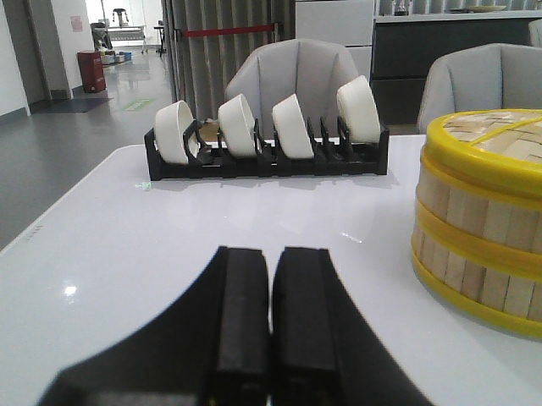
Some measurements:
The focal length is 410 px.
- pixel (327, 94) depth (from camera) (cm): 147
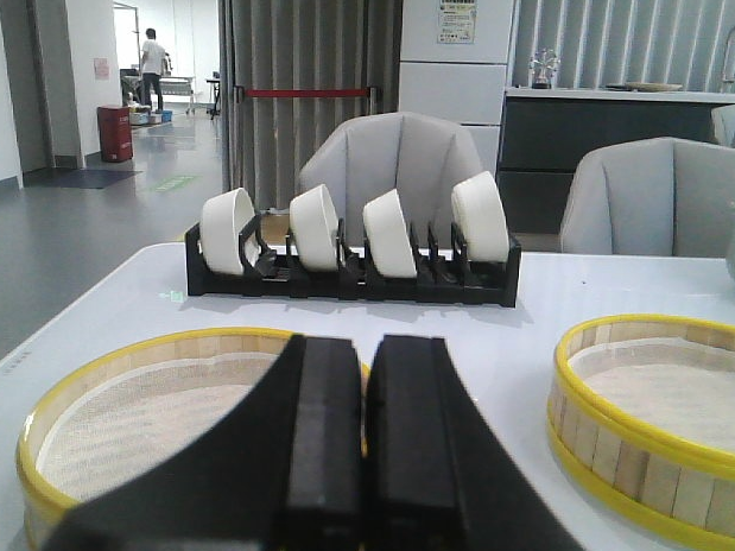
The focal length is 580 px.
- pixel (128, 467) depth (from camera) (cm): 39
